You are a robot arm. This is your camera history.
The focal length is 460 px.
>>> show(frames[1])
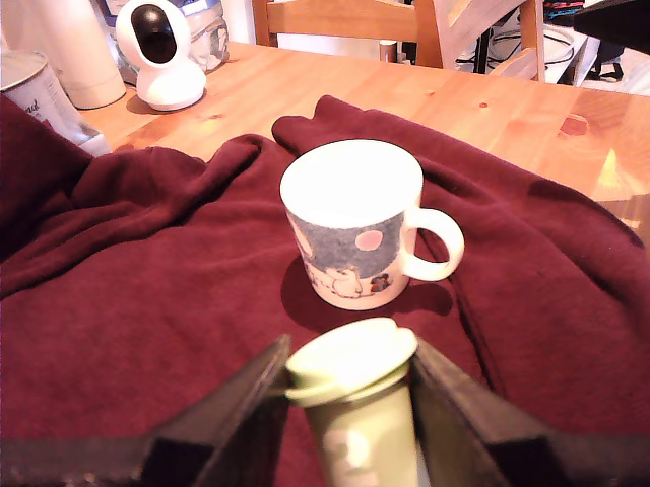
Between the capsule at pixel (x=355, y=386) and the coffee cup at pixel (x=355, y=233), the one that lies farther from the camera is the coffee cup.
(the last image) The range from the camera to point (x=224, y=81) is 61.2 centimetres.
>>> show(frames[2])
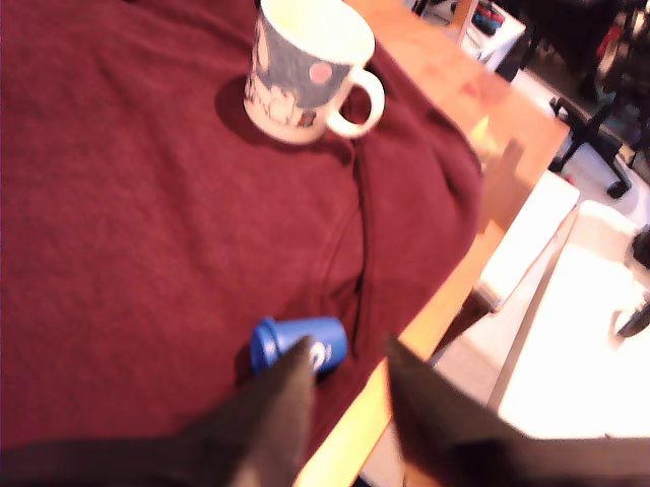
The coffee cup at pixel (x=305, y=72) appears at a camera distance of 30.4 centimetres.
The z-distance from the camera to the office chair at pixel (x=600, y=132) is 233.2 centimetres.
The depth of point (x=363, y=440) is 23.8 centimetres.
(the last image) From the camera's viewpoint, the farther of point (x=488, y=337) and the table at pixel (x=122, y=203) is point (x=488, y=337).
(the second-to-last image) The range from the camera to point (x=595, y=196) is 35.5 centimetres.
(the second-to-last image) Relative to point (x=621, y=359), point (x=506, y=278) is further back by 4.8 centimetres.
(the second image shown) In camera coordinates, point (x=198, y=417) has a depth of 21.1 centimetres.
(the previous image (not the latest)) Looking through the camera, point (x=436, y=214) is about 25.4 centimetres away.
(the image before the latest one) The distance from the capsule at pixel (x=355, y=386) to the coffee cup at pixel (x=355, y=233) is 14.7 centimetres.
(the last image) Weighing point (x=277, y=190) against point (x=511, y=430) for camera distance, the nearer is point (x=511, y=430).
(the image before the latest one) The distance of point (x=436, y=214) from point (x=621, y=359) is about 11.7 centimetres.
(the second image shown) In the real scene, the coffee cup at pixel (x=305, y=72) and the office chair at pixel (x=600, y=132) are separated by 250.5 centimetres, point to point.
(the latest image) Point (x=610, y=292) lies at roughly 36.7 centimetres from the camera.
